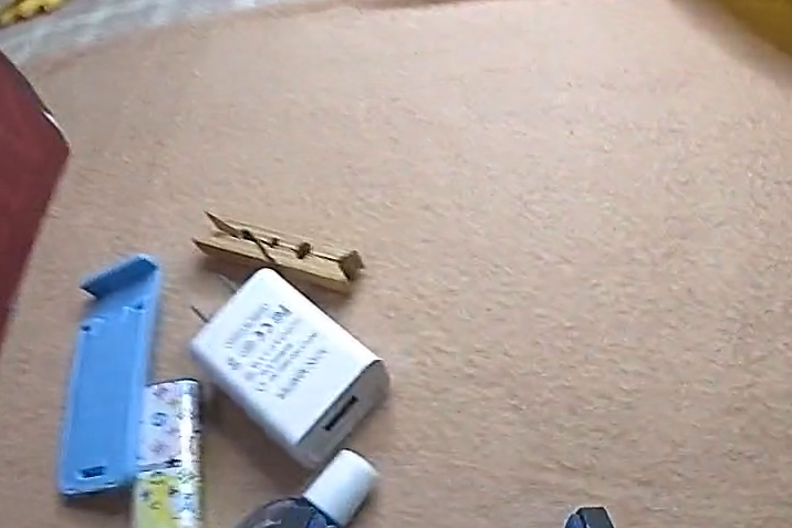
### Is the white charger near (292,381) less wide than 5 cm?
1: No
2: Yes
2: Yes

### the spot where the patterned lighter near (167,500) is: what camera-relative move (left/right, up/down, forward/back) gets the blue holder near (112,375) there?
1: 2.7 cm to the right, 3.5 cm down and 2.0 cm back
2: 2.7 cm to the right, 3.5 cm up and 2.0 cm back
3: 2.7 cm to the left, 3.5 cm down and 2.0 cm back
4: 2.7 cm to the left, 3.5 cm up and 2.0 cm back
1: 2.7 cm to the right, 3.5 cm down and 2.0 cm back

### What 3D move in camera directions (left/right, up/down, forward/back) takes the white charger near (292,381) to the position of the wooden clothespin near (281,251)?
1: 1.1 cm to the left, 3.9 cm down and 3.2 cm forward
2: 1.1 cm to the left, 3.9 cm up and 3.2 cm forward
2: 1.1 cm to the left, 3.9 cm up and 3.2 cm forward

